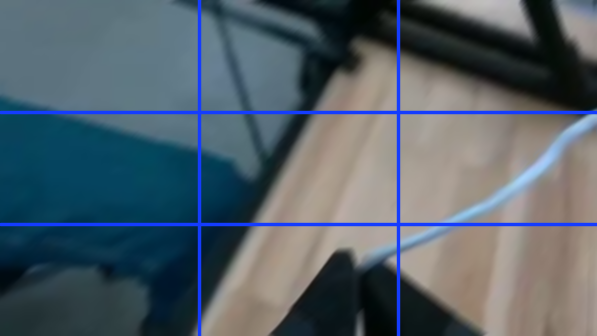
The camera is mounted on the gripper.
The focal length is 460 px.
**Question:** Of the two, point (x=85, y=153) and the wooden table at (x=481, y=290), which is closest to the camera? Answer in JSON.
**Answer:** {"answer": "wooden table at (x=481, y=290)"}

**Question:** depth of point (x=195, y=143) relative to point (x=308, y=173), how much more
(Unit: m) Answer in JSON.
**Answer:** {"answer_m": 0.933}

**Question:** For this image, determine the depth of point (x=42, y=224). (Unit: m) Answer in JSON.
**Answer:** {"answer_m": 0.483}

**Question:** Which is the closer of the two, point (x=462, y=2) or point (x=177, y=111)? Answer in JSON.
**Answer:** {"answer": "point (x=462, y=2)"}

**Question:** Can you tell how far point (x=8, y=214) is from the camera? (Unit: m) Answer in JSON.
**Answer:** {"answer_m": 0.483}

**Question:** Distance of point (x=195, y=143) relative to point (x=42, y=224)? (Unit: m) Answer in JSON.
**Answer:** {"answer_m": 0.842}

